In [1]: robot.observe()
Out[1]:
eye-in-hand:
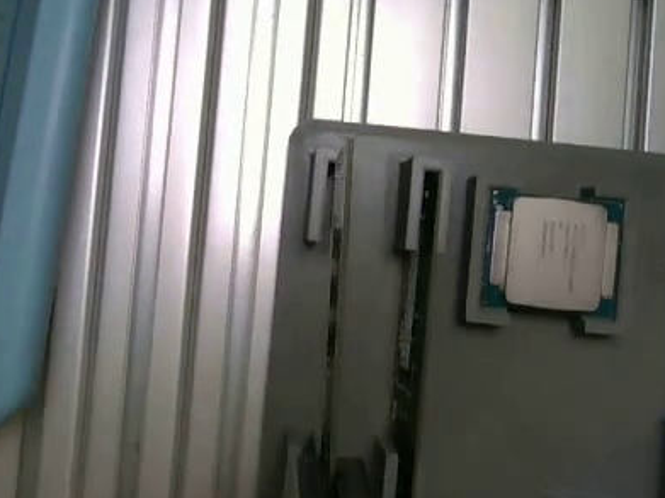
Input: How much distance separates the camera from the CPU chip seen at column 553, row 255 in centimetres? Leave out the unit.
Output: 26.5
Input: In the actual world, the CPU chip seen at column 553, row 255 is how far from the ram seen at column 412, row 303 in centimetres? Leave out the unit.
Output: 5.8
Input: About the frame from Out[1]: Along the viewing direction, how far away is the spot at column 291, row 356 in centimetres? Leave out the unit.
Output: 26.8
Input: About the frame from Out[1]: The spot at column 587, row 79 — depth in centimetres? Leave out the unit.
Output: 28.9
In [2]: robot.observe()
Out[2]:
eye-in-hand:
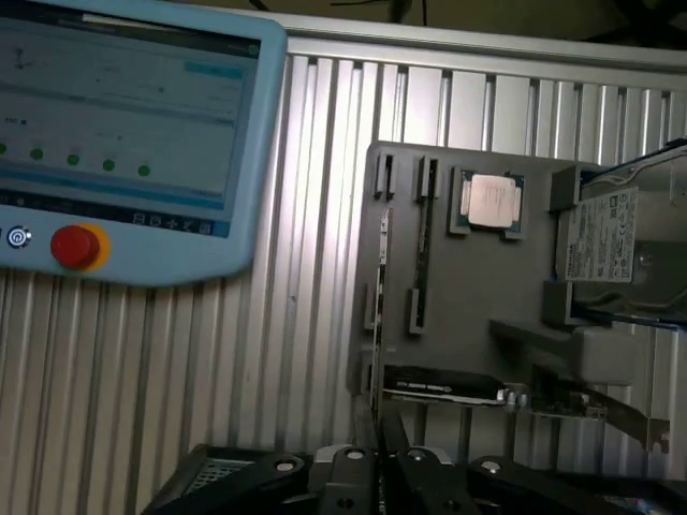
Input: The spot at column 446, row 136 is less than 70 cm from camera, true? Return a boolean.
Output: true
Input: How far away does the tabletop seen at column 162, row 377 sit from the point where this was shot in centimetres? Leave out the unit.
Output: 35.6
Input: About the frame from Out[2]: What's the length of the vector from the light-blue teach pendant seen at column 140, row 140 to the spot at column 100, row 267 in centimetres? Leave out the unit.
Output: 10.5
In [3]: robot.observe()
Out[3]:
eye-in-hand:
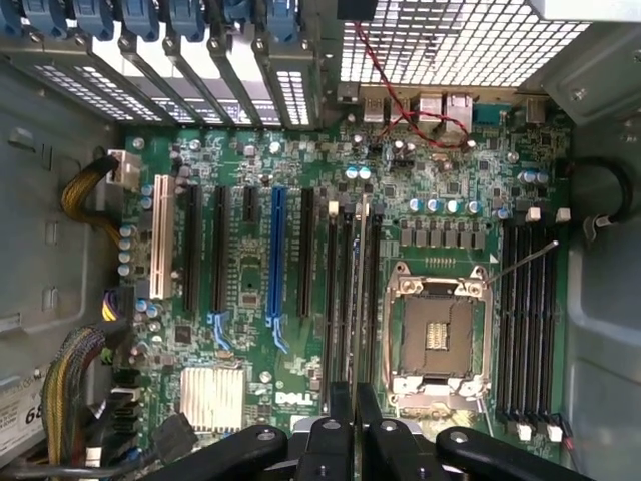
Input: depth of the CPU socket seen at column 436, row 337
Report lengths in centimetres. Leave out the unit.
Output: 28.2
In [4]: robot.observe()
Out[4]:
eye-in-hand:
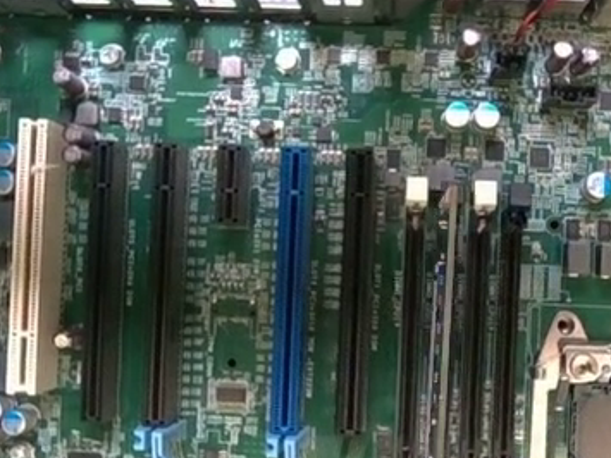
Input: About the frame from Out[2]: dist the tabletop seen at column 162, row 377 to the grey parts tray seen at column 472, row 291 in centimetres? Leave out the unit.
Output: 27.3
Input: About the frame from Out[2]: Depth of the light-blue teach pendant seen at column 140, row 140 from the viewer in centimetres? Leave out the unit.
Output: 33.4
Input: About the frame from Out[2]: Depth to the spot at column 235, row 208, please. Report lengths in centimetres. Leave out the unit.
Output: 32.9
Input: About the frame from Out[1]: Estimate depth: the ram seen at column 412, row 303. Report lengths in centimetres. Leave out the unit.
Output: 25.8
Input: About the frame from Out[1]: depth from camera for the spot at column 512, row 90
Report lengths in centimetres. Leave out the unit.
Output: 28.5
